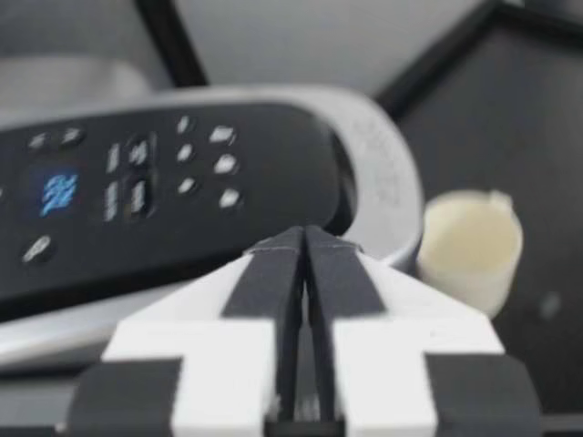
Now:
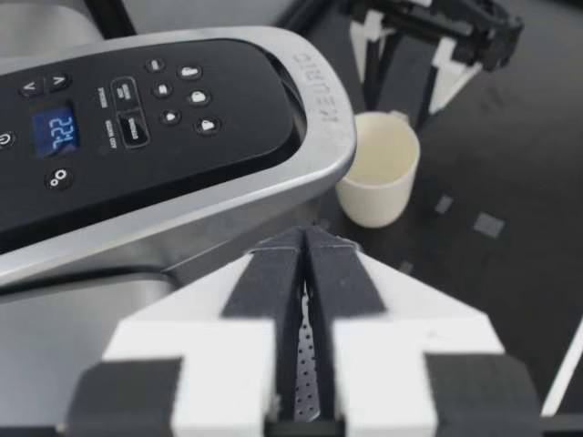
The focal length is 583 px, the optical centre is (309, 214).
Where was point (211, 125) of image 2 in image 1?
[234, 199]
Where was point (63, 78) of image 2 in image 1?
[77, 134]
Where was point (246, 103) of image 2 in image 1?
[283, 175]
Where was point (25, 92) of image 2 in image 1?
[30, 148]
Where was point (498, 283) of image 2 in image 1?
out of view
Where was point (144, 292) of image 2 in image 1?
hidden
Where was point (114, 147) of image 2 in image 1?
[110, 218]
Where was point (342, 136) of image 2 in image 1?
[403, 223]
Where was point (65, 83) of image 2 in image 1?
[77, 139]
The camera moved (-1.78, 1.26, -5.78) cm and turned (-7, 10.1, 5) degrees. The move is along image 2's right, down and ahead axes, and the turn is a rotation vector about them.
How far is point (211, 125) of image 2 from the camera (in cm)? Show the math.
Same point in image 1: (234, 199)
Lens distortion: small
Without the rotation = (234, 199) rotated by (7, -10.1, -5) degrees = (120, 137)
Disparity in x = 120 - 211 = -91 px
Pixels from centre = 120 - 309 = -189 px
Depth = (focal length * move right - pixels from centre * move ahead) / disparity = (583 * (-1.78) - (-189) * (-5.78)) / (-91) = (-1037.74 - 1092.42) / (-91) = -2130.16 / (-91) = 23.4 cm
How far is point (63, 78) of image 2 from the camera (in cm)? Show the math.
Same point in image 1: (77, 134)
Lens distortion: small
Without the rotation = (77, 134) rotated by (7, -10.1, -5) degrees = (-71, 76)
Disparity in x = -71 - 63 = -134 px
Pixels from centre = -71 - 309 = -380 px
Depth = (focal length * move right - pixels from centre * move ahead) / disparity = (583 * (-1.78) - (-380) * (-5.78)) / (-134) = (-1037.74 - 2196.4) / (-134) = -3234.14 / (-134) = 24.1 cm
